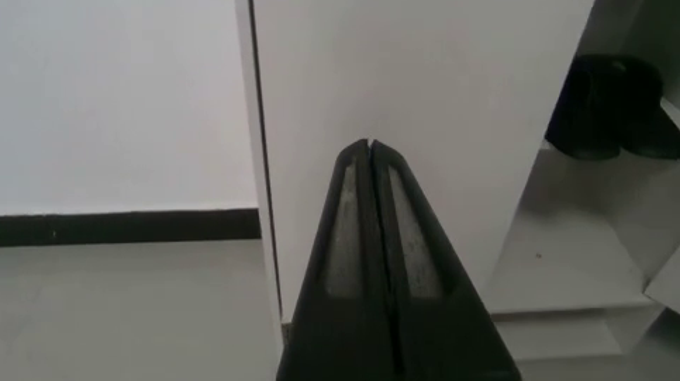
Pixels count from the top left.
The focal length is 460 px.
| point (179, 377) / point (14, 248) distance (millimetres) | 401 |
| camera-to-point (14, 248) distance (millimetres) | 802 |
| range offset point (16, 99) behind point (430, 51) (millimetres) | 289 |
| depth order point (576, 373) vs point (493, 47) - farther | point (576, 373) |
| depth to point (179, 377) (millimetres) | 677 |
